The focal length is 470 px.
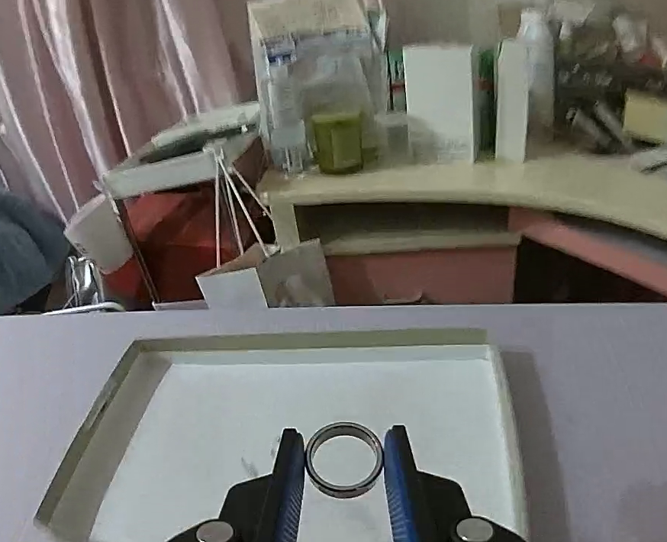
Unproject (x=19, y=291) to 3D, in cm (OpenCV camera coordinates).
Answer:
(-77.6, 2.8, 97.9)

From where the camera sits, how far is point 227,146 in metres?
0.67

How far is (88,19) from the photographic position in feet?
2.82

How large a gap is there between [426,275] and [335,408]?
0.48m

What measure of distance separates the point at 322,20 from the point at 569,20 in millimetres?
469

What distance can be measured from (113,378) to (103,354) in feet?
0.28

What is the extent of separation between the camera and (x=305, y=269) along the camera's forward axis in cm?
72.2

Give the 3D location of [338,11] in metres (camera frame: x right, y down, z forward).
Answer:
(0.006, -0.463, 0.748)

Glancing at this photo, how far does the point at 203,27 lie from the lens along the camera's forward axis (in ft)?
2.90

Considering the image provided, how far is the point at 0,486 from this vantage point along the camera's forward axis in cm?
28.7

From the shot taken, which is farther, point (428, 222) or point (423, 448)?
point (428, 222)

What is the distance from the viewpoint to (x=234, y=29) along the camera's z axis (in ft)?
3.02

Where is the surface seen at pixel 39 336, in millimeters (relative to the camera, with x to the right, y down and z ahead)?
(-342, 66, 467)

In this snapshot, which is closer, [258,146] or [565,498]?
[565,498]

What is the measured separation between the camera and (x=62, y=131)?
1.00 m

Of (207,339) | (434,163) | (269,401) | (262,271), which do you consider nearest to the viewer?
(269,401)

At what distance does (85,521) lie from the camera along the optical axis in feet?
0.84

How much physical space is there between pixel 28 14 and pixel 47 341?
897mm

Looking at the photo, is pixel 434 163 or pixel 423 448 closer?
pixel 423 448

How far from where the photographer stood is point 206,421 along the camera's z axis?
1.063 ft

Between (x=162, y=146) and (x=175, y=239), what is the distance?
0.17 meters

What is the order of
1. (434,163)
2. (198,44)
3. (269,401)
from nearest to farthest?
(269,401) → (434,163) → (198,44)

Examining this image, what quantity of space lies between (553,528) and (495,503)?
0.04 metres
